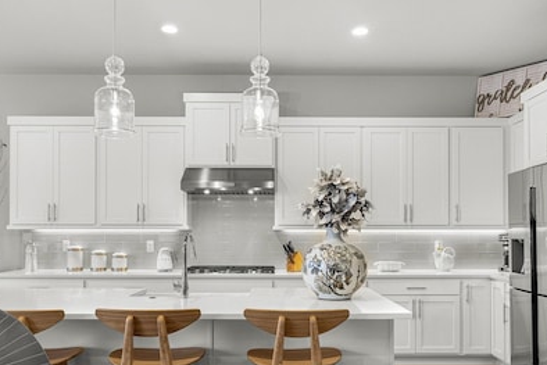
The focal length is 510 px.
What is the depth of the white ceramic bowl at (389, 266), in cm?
505.5
